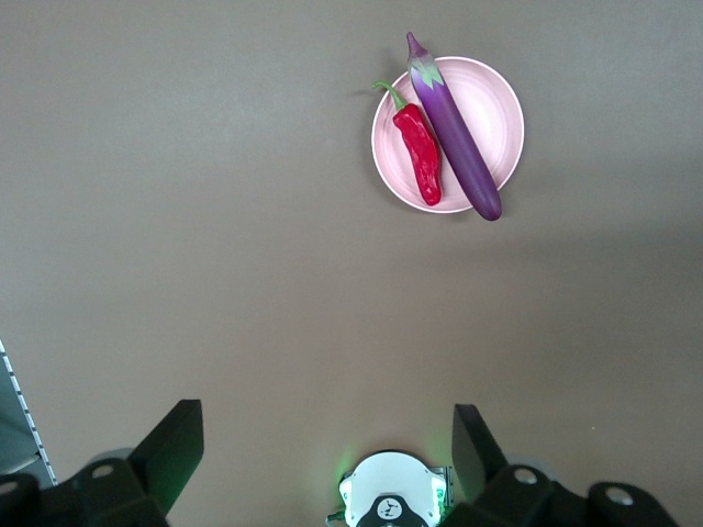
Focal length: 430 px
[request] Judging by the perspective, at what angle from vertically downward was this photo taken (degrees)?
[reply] 17 degrees
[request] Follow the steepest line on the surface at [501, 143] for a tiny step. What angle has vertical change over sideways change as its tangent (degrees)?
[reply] 24 degrees
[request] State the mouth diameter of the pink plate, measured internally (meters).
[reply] 0.187 meters
